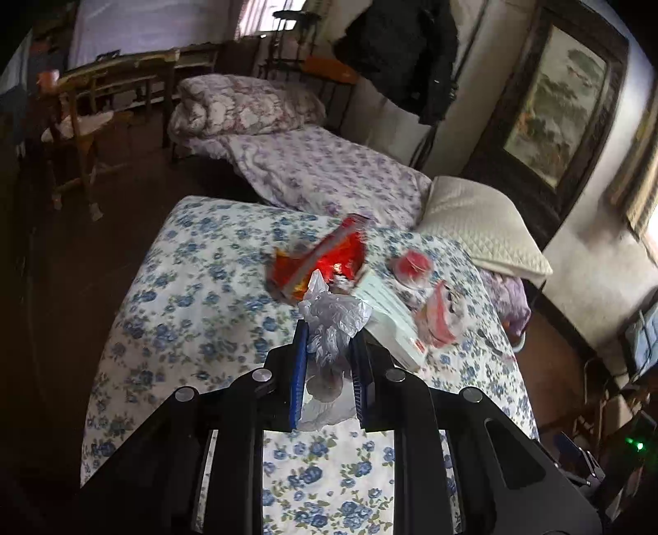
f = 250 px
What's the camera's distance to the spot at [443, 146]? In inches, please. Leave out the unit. 48.0
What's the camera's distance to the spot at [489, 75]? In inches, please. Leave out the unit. 33.6
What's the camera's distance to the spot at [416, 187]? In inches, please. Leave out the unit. 41.5
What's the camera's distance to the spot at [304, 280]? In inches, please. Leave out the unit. 9.1
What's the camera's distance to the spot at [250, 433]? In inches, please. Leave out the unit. 2.0
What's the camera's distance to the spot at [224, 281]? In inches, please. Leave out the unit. 9.7
